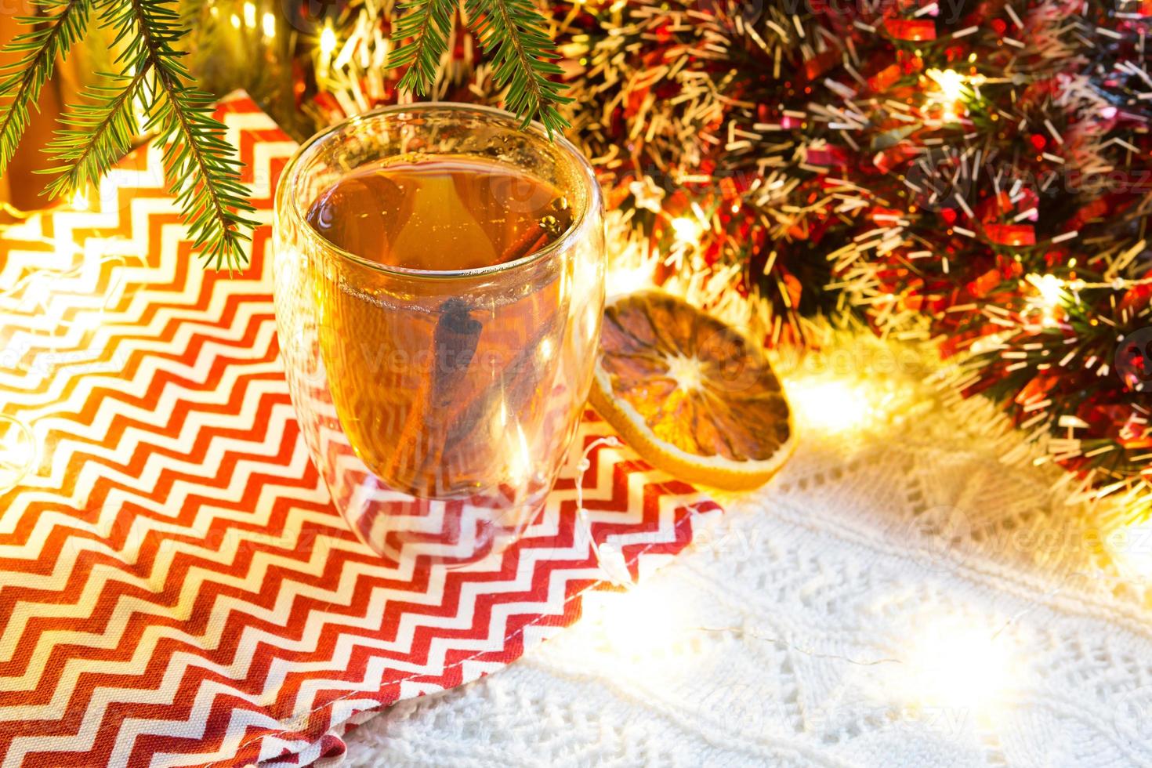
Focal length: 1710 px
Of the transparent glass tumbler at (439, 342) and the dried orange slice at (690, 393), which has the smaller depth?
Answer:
When the transparent glass tumbler at (439, 342) and the dried orange slice at (690, 393) are compared by distance to the camera, the closer is the transparent glass tumbler.
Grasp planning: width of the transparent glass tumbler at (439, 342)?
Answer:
The breadth of the transparent glass tumbler at (439, 342) is about 8.0 centimetres.
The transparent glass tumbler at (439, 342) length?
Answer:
The estimated length of the transparent glass tumbler at (439, 342) is 11.5 centimetres.
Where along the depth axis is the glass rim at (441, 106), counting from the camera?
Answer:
Seen from the camera, the glass rim at (441, 106) lies at a depth of 44.1 centimetres.
